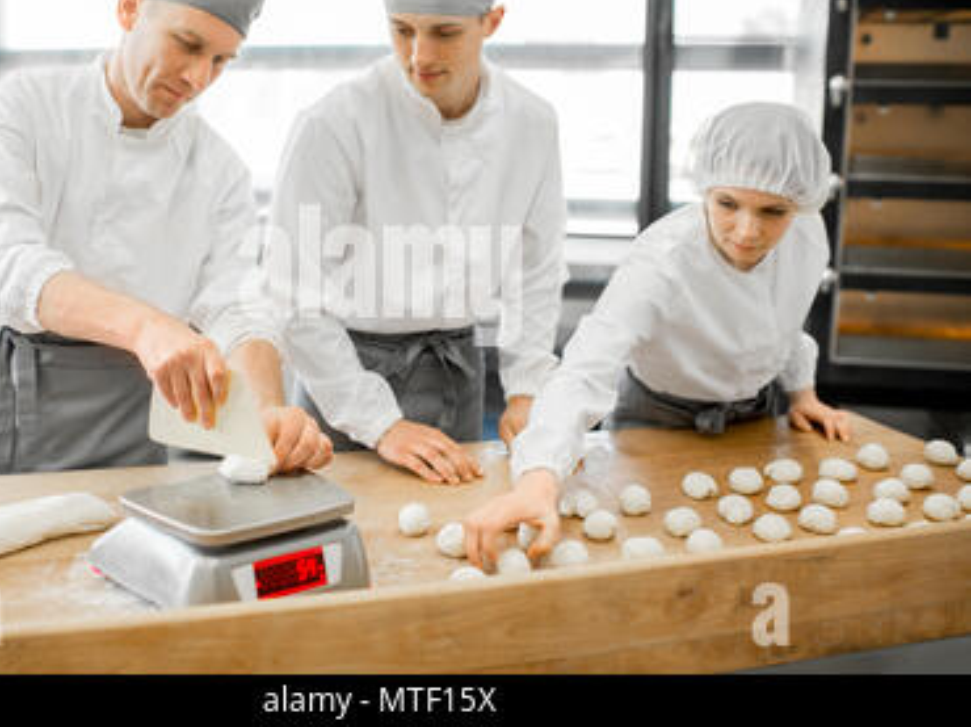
Quick one: is the young woman with hairnet under 0.56 metres wide?

yes

Before I go further, how long is the digital kitchen scale (metres)? Just the number.

0.29

Could you work out the distance between the digital kitchen scale @ (234, 541) and the young woman with hairnet @ (691, 318) (metres)? Just the number.

0.89

between the digital kitchen scale and the young man in white chef jacket @ (421, 224) which is further from camera

young man in white chef jacket

